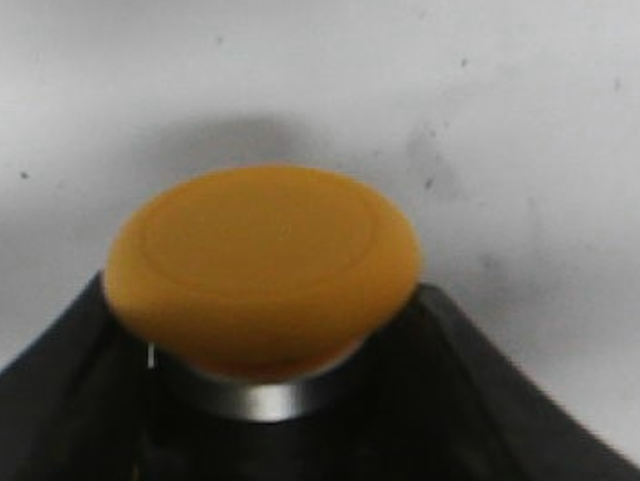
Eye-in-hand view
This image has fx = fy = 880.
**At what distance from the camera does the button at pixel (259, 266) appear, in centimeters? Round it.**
11cm

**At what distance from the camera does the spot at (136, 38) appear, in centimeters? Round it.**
15cm

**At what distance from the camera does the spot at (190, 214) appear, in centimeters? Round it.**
11cm

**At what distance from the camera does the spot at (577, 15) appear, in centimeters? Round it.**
16cm

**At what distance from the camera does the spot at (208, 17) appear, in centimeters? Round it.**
15cm

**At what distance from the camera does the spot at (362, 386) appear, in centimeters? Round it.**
11cm

